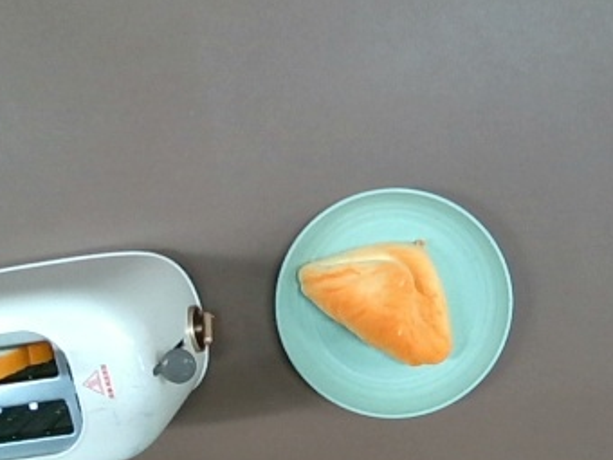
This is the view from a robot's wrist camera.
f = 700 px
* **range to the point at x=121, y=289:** 0.497 m
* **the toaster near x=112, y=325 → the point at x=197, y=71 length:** 0.234 m
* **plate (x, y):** x=482, y=352
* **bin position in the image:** no bin visible
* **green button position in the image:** green button not found
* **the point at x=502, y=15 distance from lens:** 0.563 m
